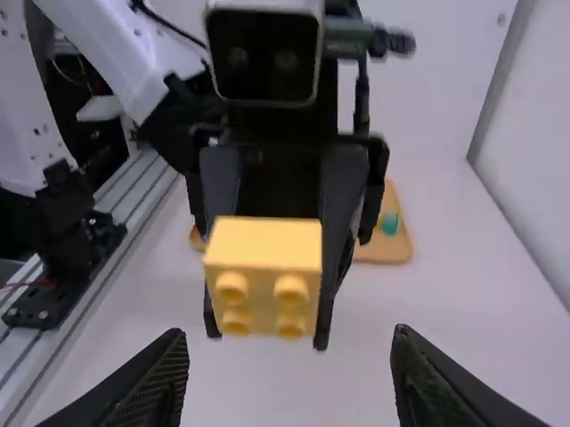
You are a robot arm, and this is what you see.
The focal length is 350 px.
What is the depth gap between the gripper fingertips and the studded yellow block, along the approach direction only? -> 0.008 m
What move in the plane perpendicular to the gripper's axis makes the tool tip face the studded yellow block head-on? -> 0.007 m to the left; 0.022 m up
